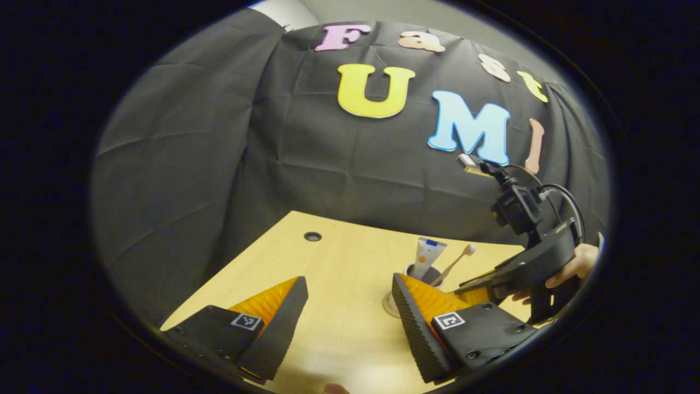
Estimate the camera's range to the spot at (252, 99). Report lengths in inches.
=> 29.9 inches
Is the spot at (232, 142) or is the spot at (345, 315) the farther one from the camera?
=> the spot at (232, 142)
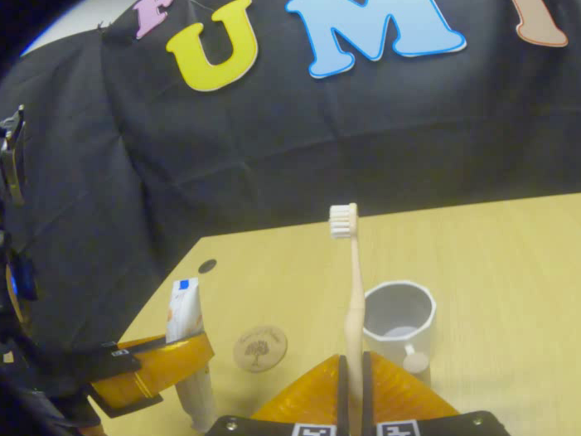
Estimate the camera's range to the spot at (361, 171). Report lengths in inches.
=> 24.5 inches
Is the spot at (546, 161) or is the spot at (128, 285) the farther one from the camera?
=> the spot at (128, 285)
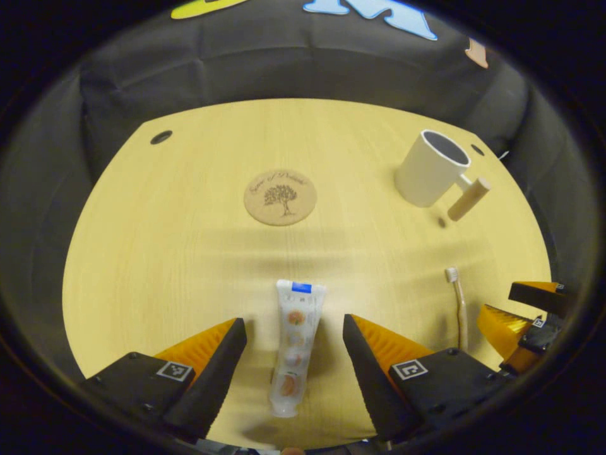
Estimate the camera's range to the spot at (422, 285). Report lengths in inches.
=> 8.5 inches
Is the spot at (443, 163) or is the spot at (166, 342) the farther one from the camera?
=> the spot at (443, 163)
